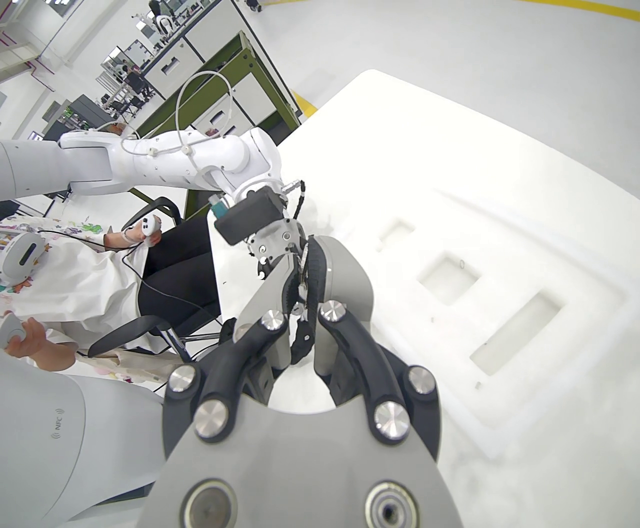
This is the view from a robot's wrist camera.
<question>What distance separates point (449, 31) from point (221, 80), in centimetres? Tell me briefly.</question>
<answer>The real-world distance between point (449, 31) and point (221, 80) is approximately 166.6 centimeters.</answer>
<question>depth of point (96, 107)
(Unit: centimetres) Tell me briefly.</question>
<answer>Point (96, 107) appears at a camera distance of 450.4 centimeters.</answer>
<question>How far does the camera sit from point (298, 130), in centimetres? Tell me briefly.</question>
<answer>Relative to the camera, point (298, 130) sits at a depth of 64.7 centimeters.</answer>
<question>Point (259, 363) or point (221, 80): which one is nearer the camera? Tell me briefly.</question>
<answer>Depth-wise, of point (259, 363) and point (221, 80), the nearer is point (259, 363).</answer>
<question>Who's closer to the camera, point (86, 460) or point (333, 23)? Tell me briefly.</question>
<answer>Between point (86, 460) and point (333, 23), the one more in the foreground is point (86, 460).</answer>
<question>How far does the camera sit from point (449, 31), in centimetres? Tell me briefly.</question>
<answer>Point (449, 31) lies at roughly 141.4 centimeters from the camera.</answer>
